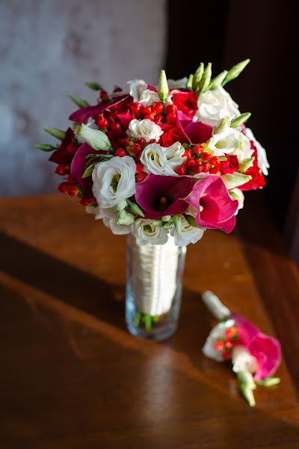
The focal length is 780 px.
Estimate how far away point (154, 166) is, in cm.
76.4
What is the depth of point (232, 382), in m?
0.93
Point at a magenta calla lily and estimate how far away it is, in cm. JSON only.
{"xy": [259, 346], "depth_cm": 94.8}
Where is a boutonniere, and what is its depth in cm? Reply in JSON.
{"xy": [242, 349], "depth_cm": 93.4}
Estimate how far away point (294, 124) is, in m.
1.15
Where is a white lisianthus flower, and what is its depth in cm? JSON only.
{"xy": [113, 181], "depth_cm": 78.0}
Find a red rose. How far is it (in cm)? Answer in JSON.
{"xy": [65, 150], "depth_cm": 83.3}
